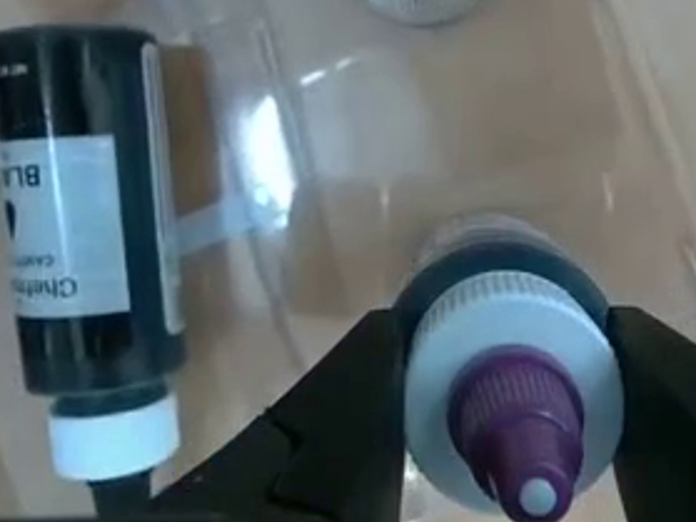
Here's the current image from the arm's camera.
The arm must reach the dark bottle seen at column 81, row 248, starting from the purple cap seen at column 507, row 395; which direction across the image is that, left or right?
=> left
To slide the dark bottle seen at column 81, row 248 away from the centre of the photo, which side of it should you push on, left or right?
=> right
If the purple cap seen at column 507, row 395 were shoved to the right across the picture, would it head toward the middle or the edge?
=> the edge
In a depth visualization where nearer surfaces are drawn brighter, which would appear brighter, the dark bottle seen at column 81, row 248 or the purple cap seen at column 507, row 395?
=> the purple cap
